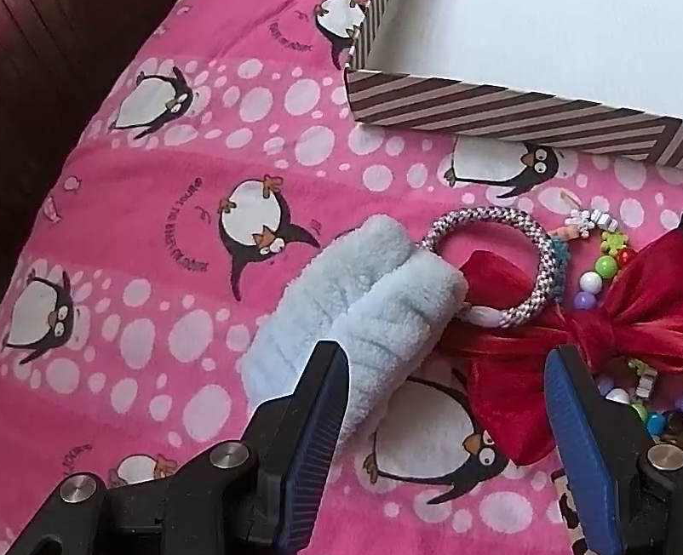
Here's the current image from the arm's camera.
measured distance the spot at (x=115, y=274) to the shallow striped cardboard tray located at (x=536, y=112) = 20.6 centimeters
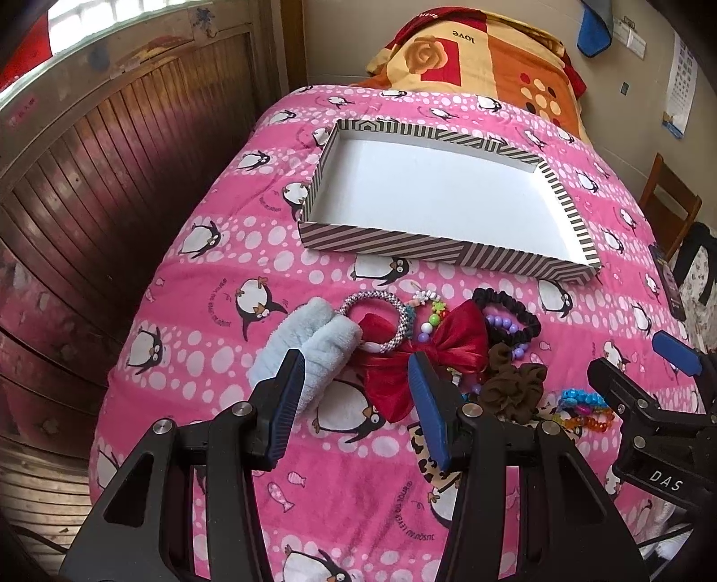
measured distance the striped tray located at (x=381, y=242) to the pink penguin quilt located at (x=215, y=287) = 15.9 centimeters
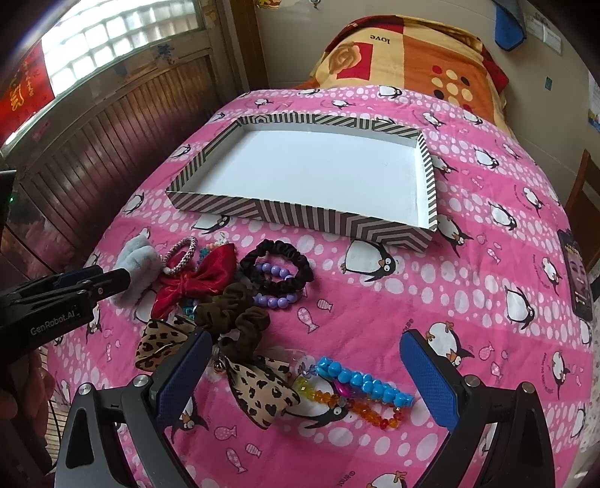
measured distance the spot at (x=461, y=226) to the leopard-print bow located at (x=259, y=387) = 27.4 centimeters
